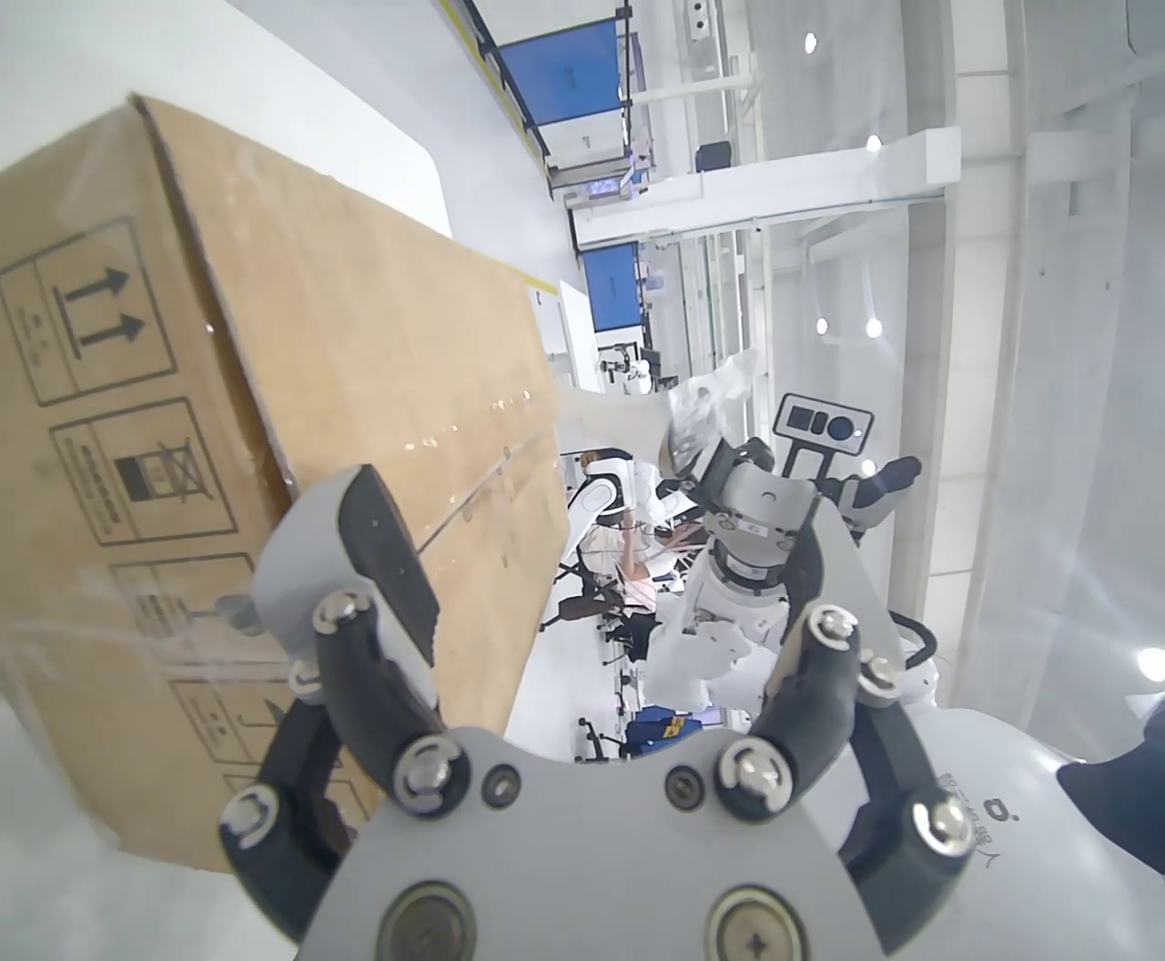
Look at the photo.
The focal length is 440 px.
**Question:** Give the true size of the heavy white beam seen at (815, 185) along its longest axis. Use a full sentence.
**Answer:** The longest visible dimension of the heavy white beam seen at (815, 185) is 385.4 cm.

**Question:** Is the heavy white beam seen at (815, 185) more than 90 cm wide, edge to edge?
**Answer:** nope

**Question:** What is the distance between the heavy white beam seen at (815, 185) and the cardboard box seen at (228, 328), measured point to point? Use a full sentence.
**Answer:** The distance separating the heavy white beam seen at (815, 185) and the cardboard box seen at (228, 328) is roughly 565.1 cm.

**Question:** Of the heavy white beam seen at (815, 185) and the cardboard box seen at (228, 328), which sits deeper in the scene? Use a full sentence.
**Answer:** As for the heavy white beam seen at (815, 185) and the cardboard box seen at (228, 328), the farther away is the heavy white beam.

